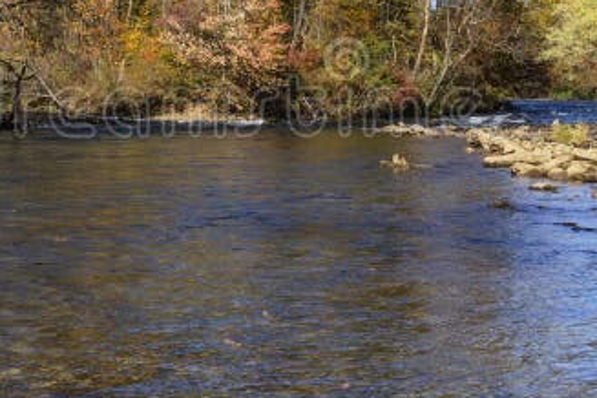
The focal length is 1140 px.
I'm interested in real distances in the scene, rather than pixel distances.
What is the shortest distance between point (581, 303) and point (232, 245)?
17.2 ft

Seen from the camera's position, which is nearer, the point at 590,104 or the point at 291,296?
the point at 291,296

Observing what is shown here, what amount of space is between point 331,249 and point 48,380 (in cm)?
700

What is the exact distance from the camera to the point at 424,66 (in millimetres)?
56119

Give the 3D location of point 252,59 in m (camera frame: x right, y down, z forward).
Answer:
(-2.03, -6.20, 50.38)

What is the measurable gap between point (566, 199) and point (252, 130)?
22.9 metres

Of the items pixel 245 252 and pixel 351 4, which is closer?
pixel 245 252

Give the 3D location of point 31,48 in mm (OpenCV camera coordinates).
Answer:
(-9423, -5300, 39594)

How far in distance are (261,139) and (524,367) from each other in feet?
93.9

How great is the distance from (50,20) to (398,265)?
93.9 ft

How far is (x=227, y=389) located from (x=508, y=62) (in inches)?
2264

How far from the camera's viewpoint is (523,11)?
2480 inches

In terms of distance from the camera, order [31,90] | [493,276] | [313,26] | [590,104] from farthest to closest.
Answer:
1. [590,104]
2. [313,26]
3. [31,90]
4. [493,276]

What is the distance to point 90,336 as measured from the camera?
10.5 meters

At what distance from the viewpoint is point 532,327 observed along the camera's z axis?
36.6ft

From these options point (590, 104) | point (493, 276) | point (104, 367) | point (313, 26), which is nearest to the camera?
point (104, 367)

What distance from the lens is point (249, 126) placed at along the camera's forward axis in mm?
45806

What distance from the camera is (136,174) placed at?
25168mm

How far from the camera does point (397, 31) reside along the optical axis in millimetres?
57305

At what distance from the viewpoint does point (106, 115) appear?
4697 cm

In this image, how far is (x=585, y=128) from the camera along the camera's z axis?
125 ft

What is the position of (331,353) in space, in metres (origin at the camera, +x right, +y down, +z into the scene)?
(0.28, 1.33, 10.11)

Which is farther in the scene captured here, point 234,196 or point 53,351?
point 234,196
